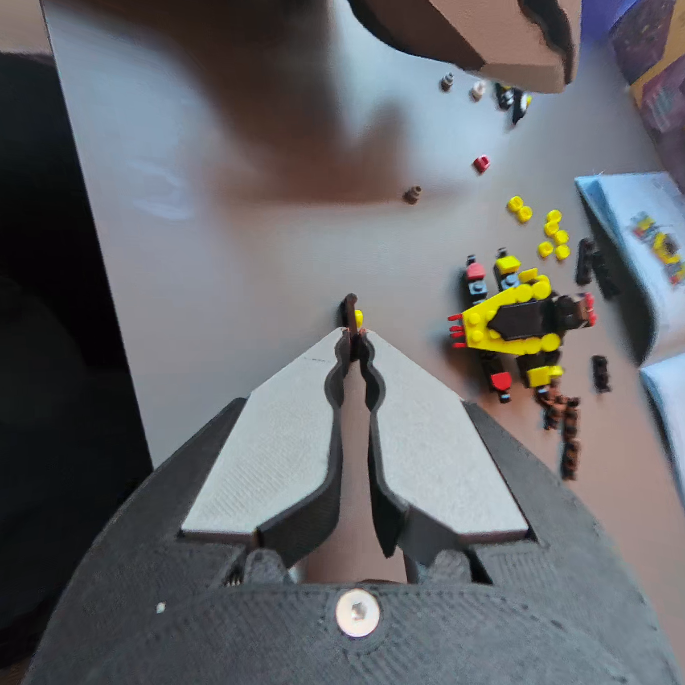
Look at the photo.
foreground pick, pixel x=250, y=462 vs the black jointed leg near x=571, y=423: Pixel x=250, y=462
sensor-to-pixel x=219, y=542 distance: 6 centimeters
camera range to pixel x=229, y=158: 17 centimeters
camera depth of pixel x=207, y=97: 17 centimeters
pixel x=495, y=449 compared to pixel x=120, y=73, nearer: Pixel x=495, y=449
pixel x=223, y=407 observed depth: 14 centimeters
